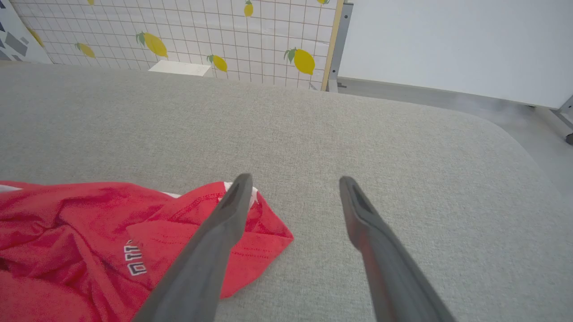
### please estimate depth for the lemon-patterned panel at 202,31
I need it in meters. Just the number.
0.781

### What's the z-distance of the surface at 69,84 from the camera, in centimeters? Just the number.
34.9

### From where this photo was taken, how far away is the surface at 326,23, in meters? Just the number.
0.708

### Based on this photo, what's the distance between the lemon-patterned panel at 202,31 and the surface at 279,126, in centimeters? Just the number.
69.9

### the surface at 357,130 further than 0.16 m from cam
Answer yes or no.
Yes

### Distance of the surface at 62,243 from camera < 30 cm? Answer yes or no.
Yes

